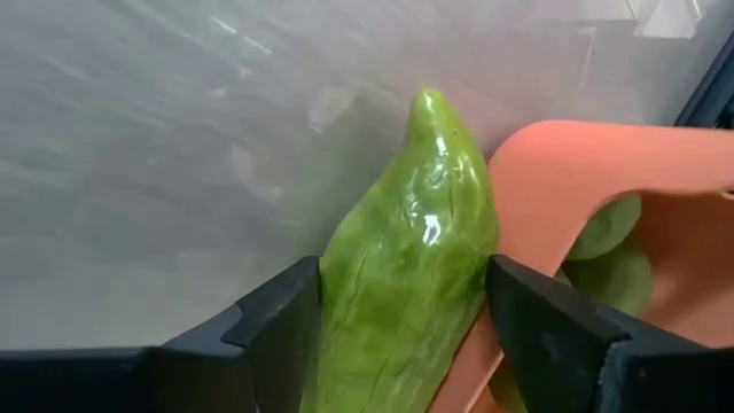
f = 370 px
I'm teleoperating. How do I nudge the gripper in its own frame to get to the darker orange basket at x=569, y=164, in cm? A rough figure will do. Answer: The hand-frame displacement from the fingertips to the darker orange basket at x=569, y=164 is 5 centimeters right, 3 centimeters up and 2 centimeters forward.
